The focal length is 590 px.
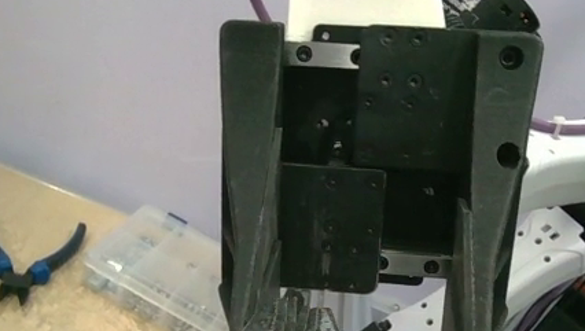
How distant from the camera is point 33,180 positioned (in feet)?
2.465

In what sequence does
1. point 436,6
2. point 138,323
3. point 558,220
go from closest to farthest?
point 436,6, point 558,220, point 138,323

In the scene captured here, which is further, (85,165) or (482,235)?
(85,165)

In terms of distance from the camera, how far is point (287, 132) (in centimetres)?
20.4

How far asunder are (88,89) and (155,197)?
160 mm

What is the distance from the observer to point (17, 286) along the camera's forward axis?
58.1 cm

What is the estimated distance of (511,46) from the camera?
0.189m

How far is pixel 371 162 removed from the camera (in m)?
0.198

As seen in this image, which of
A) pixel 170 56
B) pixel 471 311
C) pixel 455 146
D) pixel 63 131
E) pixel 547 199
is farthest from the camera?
pixel 63 131

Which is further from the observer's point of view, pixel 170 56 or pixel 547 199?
pixel 170 56

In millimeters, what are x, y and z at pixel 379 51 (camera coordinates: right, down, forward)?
(30, -38, 201)

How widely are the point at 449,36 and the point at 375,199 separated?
0.058 metres

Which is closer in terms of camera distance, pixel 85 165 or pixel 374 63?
pixel 374 63

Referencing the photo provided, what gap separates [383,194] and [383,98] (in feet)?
0.105

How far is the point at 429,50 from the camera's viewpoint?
0.644 ft

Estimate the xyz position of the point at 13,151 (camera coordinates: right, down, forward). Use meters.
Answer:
(-0.366, -0.016, 0.803)

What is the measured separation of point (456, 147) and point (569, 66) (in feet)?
1.834

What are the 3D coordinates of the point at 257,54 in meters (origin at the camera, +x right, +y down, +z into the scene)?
(-0.011, -0.036, 0.200)

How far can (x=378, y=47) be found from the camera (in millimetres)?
201

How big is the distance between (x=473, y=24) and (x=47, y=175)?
68.3cm

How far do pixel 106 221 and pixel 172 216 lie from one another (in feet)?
0.286

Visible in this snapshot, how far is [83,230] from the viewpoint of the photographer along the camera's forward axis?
0.691 metres

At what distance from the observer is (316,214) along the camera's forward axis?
0.196 m
